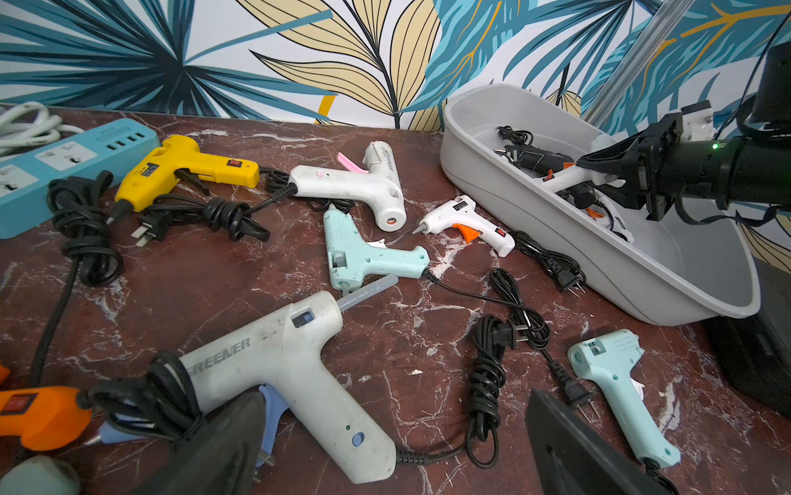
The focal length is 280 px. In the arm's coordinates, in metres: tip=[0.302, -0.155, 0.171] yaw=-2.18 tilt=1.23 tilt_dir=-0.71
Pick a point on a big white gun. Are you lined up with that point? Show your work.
Big white gun: pixel (291, 368)
Going straight down, the gripper lands at: (339, 462)
Error right in the picture ≈ -0.045 m
Error up in the picture ≈ 0.051 m
Picture right, in the arm's axes = (cos(yaw), sin(yaw)) = (cos(-2.18), sin(-2.18)) = (-0.572, -0.820)
Picture up, in the arm's axes = (-sin(yaw), cos(yaw)) = (0.820, -0.572)
Move = error right × picture right + error up × picture up = -0.045 × (-0.572, -0.820) + 0.051 × (0.820, -0.572) = (0.068, 0.008) m
Goal = tip + move = (0.302, -0.155) + (0.068, 0.008) = (0.370, -0.147) m
Distance to move = √(0.068² + 0.008²) = 0.068 m
Lined up (within 0.02 m)? 0.068 ≥ 0.02, so no
